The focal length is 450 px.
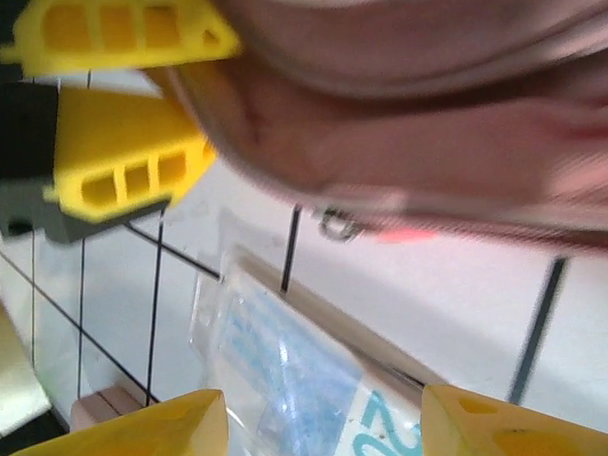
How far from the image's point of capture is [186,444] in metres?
0.068

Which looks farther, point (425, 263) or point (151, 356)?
point (151, 356)

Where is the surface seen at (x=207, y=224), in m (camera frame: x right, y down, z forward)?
(-0.049, -0.002, 0.229)

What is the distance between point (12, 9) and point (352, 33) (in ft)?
0.262

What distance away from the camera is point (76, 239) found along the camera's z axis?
137mm

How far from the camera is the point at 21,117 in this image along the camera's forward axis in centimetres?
13.4

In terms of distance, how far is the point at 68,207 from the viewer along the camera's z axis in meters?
0.129

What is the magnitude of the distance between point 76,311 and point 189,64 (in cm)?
28.1

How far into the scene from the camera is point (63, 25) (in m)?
0.102

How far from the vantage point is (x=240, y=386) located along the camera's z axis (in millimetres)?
215

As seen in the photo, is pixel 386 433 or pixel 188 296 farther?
pixel 188 296

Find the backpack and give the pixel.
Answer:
(461, 137)

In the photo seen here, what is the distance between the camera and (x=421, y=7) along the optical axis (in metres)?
0.113

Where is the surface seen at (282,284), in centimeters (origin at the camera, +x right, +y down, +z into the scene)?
(-0.9, 2.4, 19.7)

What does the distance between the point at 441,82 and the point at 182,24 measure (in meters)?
0.069

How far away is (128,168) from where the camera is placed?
0.448 feet

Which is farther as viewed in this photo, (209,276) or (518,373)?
(209,276)
